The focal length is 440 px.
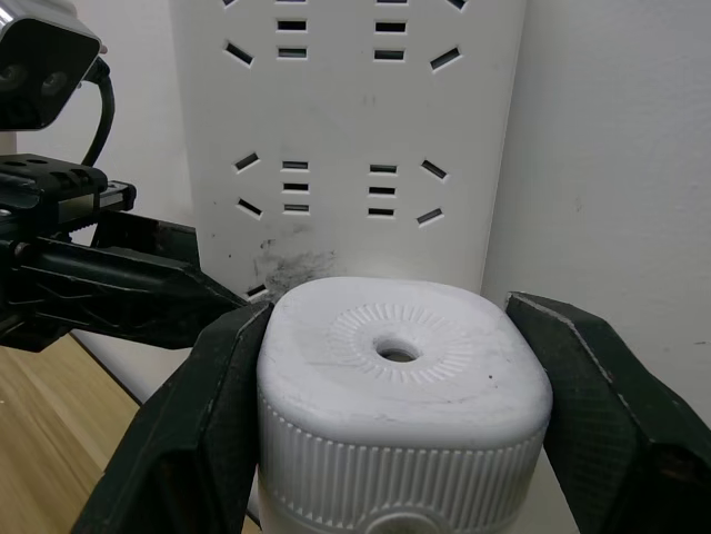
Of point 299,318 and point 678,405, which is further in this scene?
point 299,318

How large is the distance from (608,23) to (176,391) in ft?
0.389

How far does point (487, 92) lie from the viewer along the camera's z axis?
0.098m

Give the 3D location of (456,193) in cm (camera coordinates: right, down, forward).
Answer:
(2.5, -1.8, 10.6)

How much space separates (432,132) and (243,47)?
0.047m

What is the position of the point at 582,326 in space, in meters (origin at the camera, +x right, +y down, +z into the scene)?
(0.040, 0.011, 0.075)

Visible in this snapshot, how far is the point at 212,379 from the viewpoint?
65mm

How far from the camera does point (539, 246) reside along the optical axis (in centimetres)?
12.1

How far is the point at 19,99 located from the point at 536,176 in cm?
15.5

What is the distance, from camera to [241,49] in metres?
0.097

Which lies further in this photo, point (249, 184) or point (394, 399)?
point (249, 184)

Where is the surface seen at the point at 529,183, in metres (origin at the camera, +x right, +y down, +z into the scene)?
(0.047, -0.022, 0.117)

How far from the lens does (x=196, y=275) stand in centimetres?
11.9

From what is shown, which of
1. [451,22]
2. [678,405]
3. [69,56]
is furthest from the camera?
[69,56]

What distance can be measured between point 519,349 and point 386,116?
0.195 feet

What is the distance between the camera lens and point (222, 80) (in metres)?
0.100

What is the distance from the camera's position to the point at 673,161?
0.101 metres

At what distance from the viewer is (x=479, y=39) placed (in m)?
0.093

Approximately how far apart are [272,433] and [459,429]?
0.100 ft

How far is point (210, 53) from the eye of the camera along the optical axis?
0.097 m

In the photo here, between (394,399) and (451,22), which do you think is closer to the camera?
(394,399)

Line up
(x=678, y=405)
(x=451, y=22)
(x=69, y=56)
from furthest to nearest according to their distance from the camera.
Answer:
1. (x=69, y=56)
2. (x=451, y=22)
3. (x=678, y=405)

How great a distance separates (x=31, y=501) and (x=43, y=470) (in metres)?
0.026
